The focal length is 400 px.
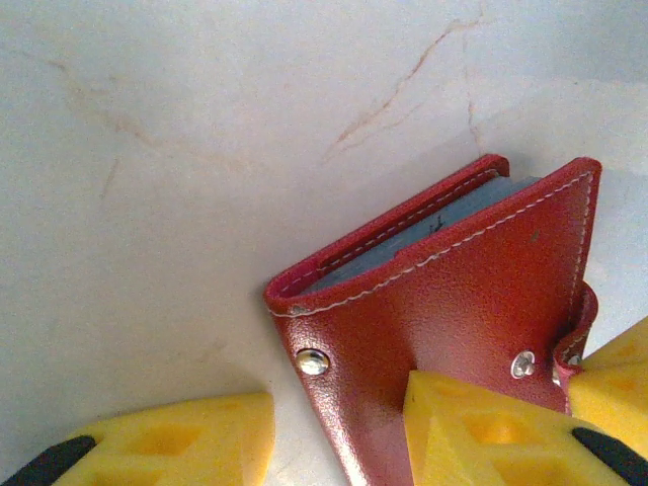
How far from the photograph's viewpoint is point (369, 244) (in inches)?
3.00

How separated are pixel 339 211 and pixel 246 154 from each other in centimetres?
2.1

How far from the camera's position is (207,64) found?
0.05m

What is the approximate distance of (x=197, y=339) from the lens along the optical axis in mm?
67

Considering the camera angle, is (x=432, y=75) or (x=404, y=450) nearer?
(x=432, y=75)

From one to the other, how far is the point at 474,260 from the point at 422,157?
2.3 cm

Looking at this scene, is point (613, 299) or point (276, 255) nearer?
point (276, 255)

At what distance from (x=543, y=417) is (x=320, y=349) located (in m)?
0.04

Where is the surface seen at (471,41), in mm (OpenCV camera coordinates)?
(28, -38, 75)

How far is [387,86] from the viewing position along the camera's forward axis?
69 millimetres

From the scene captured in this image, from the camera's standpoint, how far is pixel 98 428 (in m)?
0.06

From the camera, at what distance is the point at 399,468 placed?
9.7cm

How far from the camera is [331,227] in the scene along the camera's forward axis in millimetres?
73

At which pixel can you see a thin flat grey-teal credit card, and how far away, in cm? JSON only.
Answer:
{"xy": [410, 241], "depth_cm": 7.6}

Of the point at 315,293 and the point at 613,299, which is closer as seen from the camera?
the point at 315,293

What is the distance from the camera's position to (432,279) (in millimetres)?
75

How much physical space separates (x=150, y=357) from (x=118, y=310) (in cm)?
1.0

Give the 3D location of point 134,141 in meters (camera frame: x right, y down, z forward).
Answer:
(-0.025, -0.013, 0.052)
